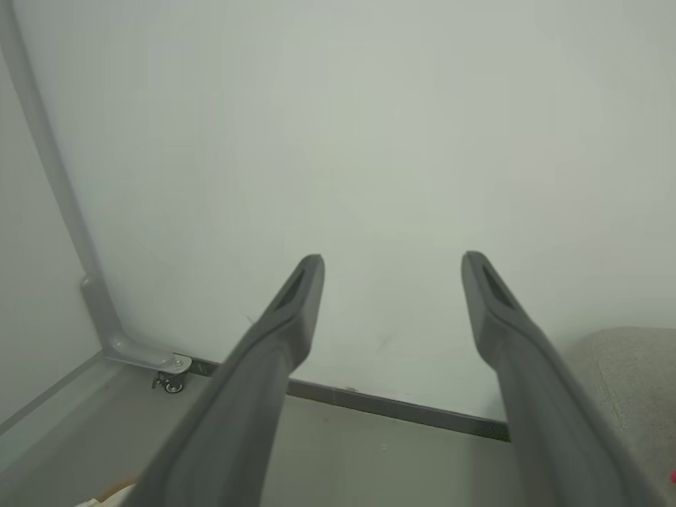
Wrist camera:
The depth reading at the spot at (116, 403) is 75.5 cm.
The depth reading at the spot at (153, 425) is 70.0 cm.
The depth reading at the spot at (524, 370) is 6.7 cm.
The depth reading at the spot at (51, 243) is 66.4 cm.
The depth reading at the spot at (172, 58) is 49.3 cm.
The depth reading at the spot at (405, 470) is 58.0 cm.
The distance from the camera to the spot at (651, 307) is 41.0 cm.
